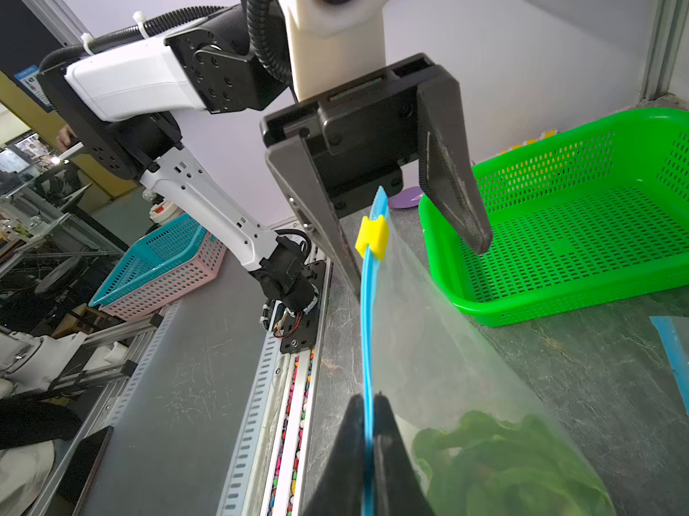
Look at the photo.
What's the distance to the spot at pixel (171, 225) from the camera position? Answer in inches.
36 inches
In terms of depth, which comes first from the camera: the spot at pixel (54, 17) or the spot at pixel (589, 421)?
the spot at pixel (589, 421)
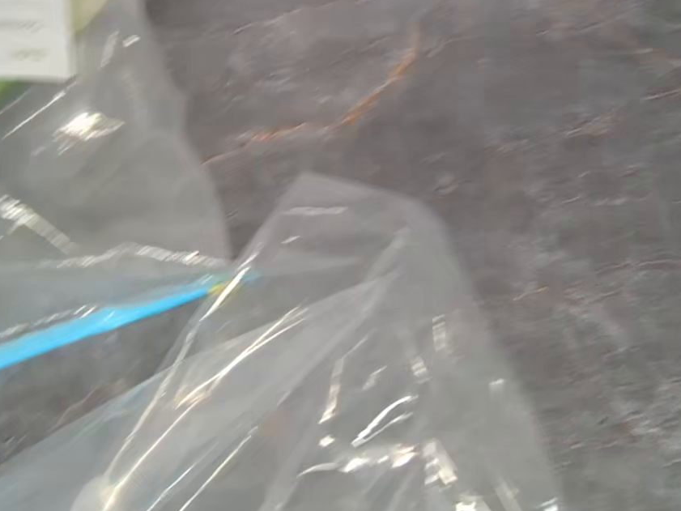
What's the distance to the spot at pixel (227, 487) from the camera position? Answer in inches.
10 inches
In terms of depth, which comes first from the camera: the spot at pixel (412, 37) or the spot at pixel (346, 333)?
the spot at pixel (346, 333)
